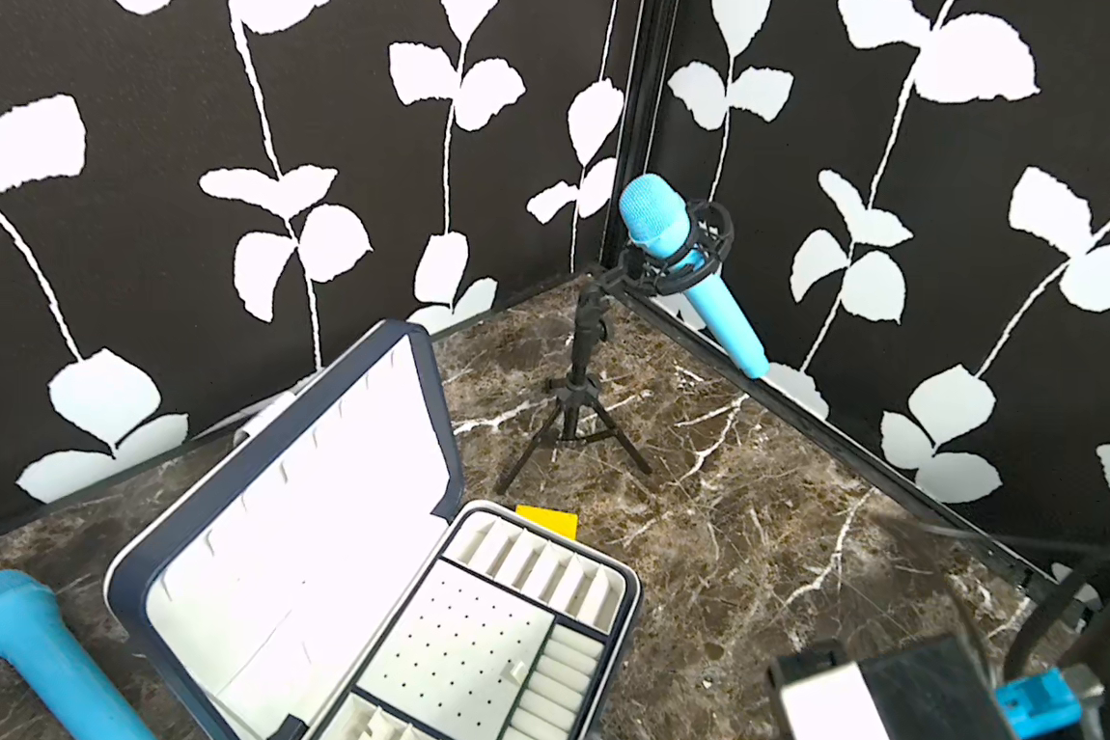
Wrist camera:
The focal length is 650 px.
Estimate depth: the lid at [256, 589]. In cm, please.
Around 35.9 centimetres.
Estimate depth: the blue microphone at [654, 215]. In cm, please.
Around 49.1 centimetres.
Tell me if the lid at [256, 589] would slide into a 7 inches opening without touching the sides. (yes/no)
No
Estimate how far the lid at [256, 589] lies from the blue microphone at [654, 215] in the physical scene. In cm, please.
Around 35.5 centimetres, point to point.
